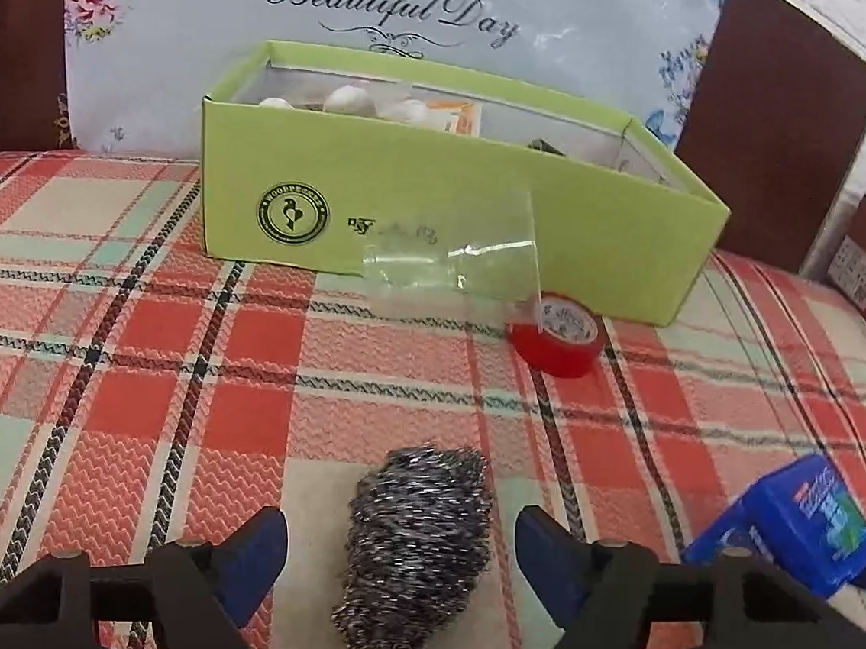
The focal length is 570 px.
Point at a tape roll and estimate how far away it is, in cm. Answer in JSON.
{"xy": [567, 339], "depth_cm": 26.6}
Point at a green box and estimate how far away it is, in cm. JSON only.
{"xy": [622, 242], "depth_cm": 28.0}
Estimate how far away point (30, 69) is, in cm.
32.3
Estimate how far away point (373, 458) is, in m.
0.217
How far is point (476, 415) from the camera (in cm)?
24.3
